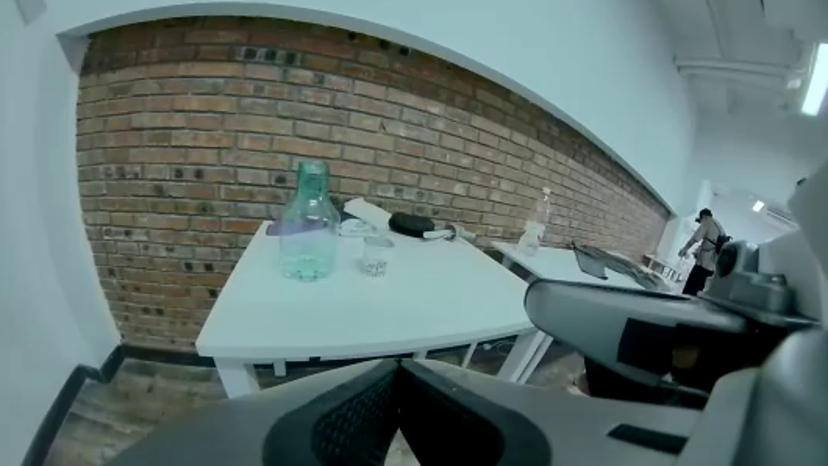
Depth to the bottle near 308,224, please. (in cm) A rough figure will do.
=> Looks like 43 centimeters.
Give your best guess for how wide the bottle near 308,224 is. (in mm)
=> Approximately 117 millimeters.
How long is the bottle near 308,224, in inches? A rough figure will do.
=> I'd say 9 inches.
